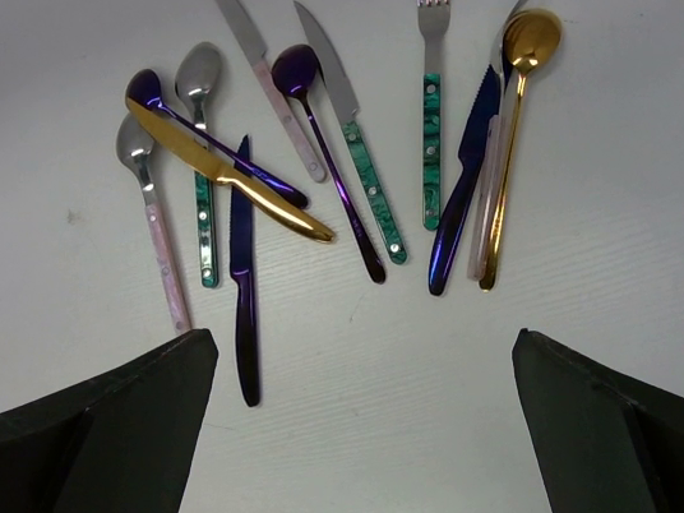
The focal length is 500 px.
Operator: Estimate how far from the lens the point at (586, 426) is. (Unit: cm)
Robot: 9.6 centimeters or so.
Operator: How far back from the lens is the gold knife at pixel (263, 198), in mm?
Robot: It's 393 millimeters away.
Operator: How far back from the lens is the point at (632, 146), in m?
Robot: Its depth is about 0.331 meters.
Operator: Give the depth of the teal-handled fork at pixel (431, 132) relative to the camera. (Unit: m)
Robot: That's 0.364 meters.
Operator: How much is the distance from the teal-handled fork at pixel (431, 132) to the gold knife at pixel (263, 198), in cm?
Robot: They're about 13.7 centimeters apart.
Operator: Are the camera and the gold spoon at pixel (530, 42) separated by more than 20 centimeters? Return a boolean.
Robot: True
